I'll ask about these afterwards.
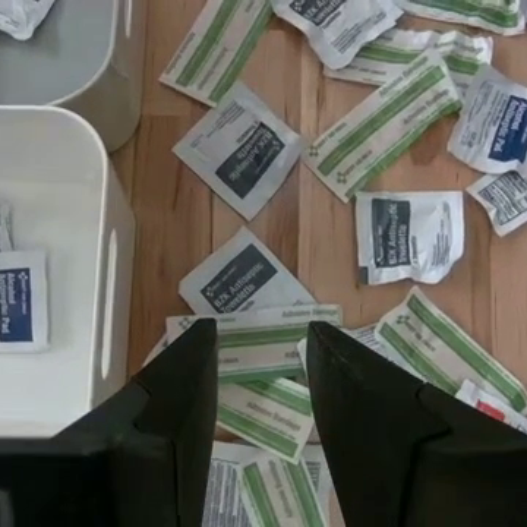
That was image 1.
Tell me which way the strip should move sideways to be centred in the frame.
left

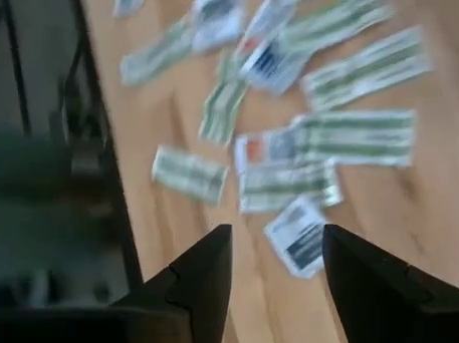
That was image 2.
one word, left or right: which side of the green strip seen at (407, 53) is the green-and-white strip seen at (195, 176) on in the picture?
left

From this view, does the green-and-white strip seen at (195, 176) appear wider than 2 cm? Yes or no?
yes

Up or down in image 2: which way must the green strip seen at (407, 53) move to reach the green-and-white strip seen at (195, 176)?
down

